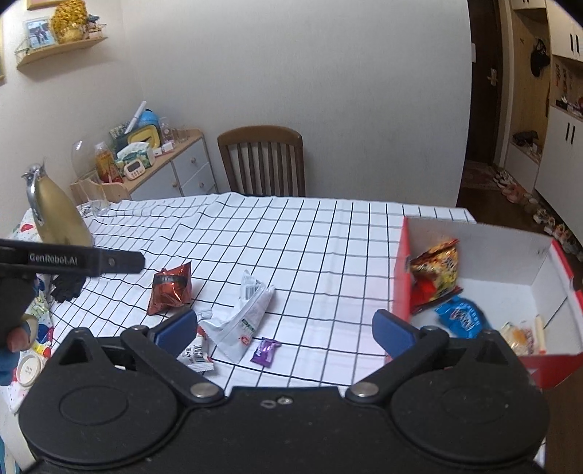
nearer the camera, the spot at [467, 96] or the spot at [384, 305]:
spot at [384, 305]
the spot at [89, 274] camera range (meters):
0.164
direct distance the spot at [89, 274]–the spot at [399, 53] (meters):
1.113
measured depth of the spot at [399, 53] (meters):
0.756
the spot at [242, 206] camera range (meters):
0.589
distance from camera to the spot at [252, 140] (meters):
1.081
